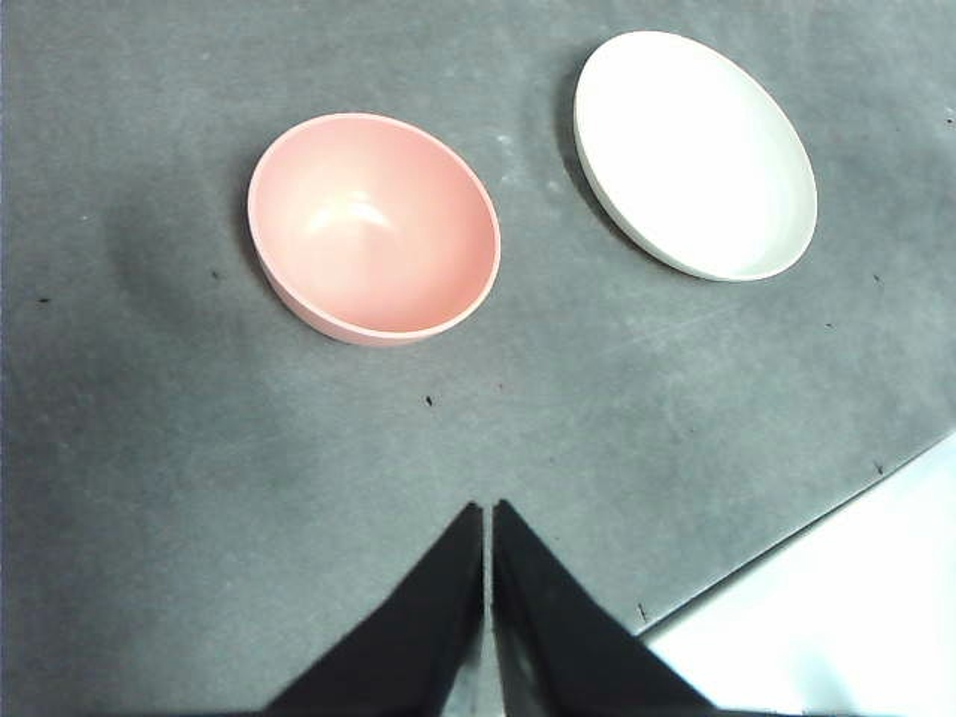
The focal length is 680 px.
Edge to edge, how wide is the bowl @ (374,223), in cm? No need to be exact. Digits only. 12
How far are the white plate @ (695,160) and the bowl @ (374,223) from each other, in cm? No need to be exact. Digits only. 26
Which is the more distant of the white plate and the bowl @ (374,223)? white plate
